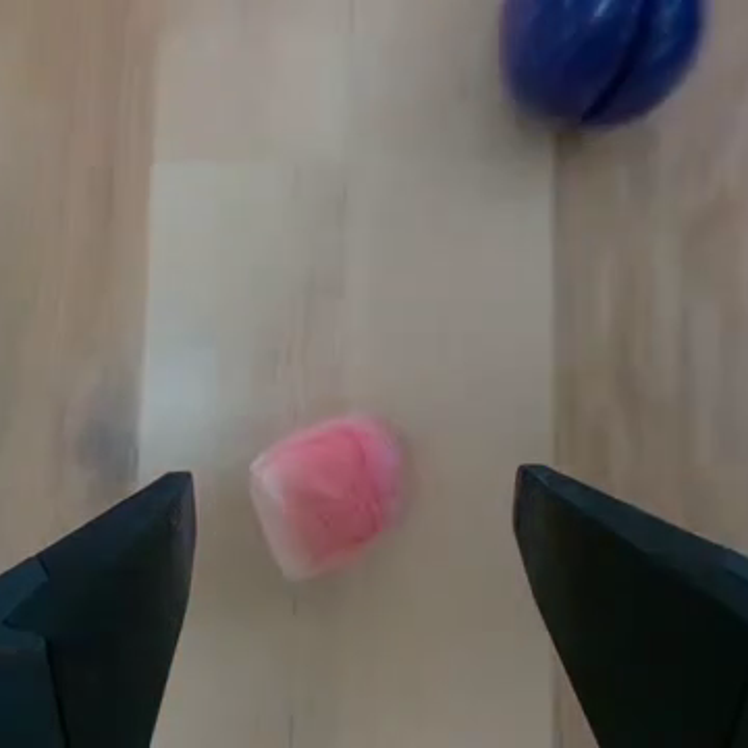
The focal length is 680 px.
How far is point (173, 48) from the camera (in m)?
0.15
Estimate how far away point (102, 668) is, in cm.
6.9
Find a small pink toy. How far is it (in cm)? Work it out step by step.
Pixel: (327, 476)
Edge pixels: (260, 520), (401, 470)
Span in the image = √((401 − 260)² + (520 − 470)²) = 150 px
Real span ≈ 3.0 cm
Depth = focal length × real span / span in the image = 680 × 3.0 / 150 = 13.6 cm
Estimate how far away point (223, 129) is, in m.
0.15
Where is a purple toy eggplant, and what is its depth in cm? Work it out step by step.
Pixel: (599, 55)
Edge pixels: (503, 63), (690, 63)
Span in the image = 690 − 503 = 187 px
Real span ≈ 3.2 cm
Depth = focal length × real span / span in the image = 680 × 3.2 / 187 = 11.6 cm
